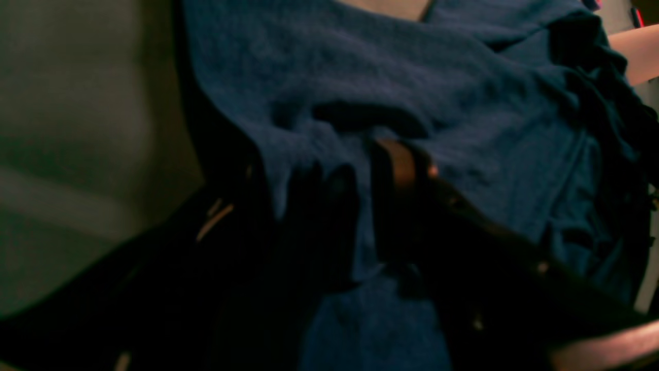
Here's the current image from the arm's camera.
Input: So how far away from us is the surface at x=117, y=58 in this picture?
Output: About 9.3 cm
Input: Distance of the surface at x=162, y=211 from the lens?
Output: About 9.6 cm
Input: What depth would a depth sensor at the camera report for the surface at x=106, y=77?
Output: About 9.1 cm
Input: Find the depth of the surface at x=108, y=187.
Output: About 8.9 cm
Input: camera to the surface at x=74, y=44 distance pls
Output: About 8.6 cm
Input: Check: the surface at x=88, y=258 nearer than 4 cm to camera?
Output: No
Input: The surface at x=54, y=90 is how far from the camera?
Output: About 8.3 cm
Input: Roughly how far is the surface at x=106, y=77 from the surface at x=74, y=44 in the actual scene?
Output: About 1.2 cm
